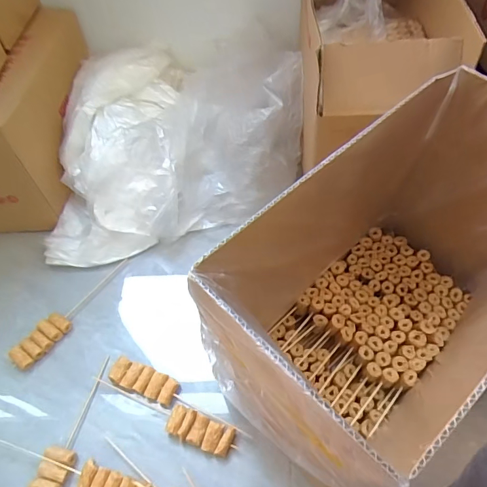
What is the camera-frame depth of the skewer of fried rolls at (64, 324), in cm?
64.4
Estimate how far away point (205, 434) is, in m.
0.52
